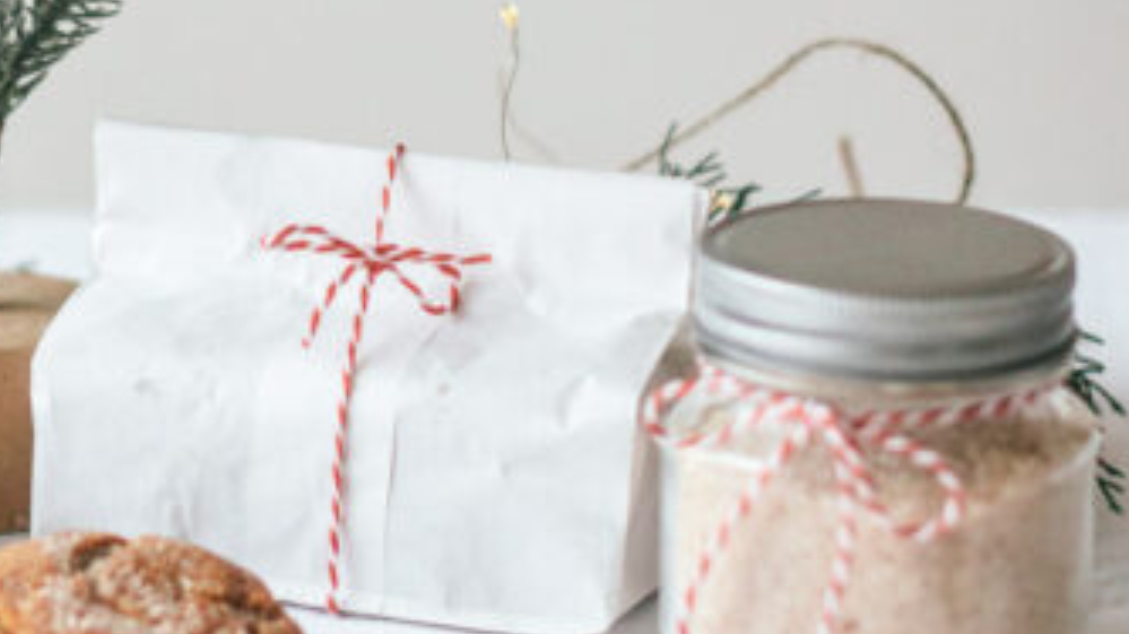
The image puts the jar filled with sugar at a depth of 0.882 m.
The image puts the silver metal jar lid at a depth of 0.886 m.
The image puts the white wrapped gift box at a depth of 0.958 m.
The image puts pixel x=791, y=483 at a depth of 0.886 m.
The image puts pixel x=781, y=489 at a depth of 0.886 m.
